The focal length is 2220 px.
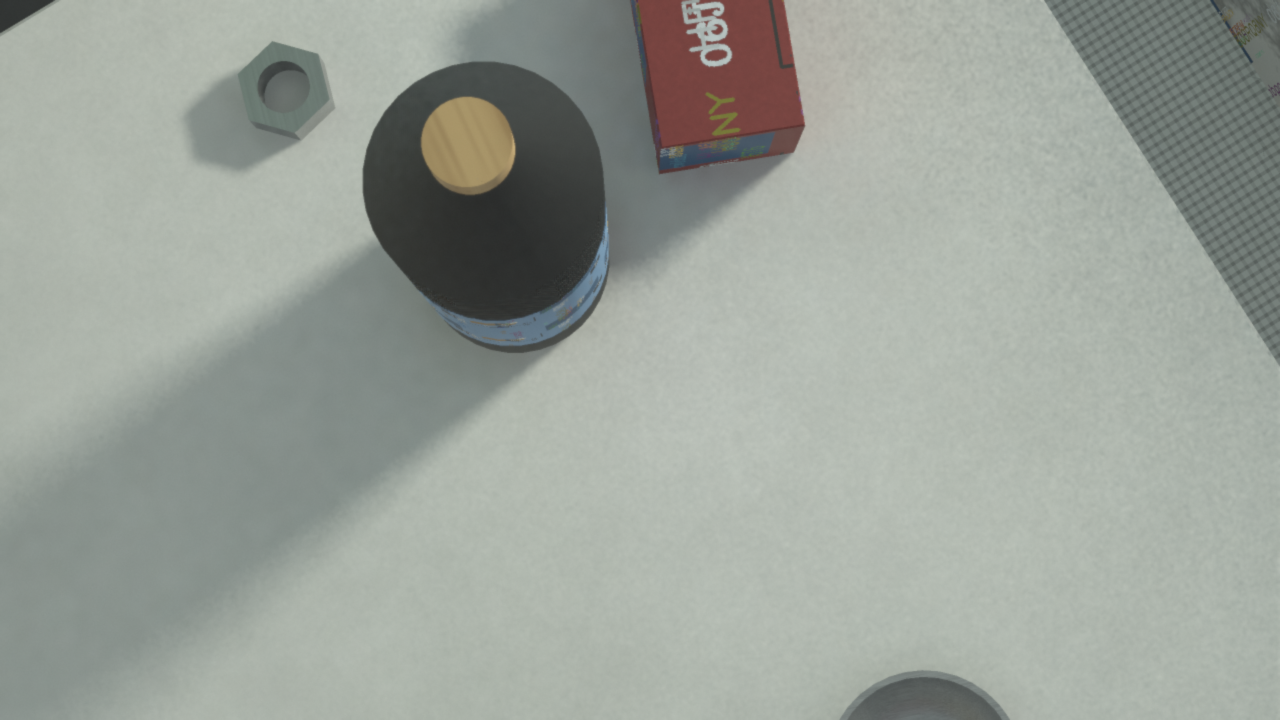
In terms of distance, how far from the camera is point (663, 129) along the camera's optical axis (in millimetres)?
975

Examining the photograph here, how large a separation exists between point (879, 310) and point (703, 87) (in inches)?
5.62

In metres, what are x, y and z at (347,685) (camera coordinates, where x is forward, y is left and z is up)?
(1.025, 0.135, -0.150)

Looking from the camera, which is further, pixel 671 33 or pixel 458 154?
pixel 671 33

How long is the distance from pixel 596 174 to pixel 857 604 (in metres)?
0.31

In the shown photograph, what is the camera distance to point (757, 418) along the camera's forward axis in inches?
40.75

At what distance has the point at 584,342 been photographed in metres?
1.04

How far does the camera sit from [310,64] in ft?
3.37

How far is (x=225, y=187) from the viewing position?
104.3 cm

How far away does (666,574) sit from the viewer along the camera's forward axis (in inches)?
40.52

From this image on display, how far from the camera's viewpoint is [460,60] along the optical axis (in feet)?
3.44

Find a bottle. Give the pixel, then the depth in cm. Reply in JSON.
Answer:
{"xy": [492, 203], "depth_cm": 75.8}

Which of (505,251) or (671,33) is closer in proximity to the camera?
(505,251)

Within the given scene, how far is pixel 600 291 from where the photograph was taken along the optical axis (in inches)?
39.86

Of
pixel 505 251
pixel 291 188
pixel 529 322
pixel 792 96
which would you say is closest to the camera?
pixel 505 251

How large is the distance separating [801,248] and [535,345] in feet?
0.44

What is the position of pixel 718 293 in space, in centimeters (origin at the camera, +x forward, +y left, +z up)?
(104.0, -3.7, 3.1)

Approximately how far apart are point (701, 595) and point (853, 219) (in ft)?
0.62
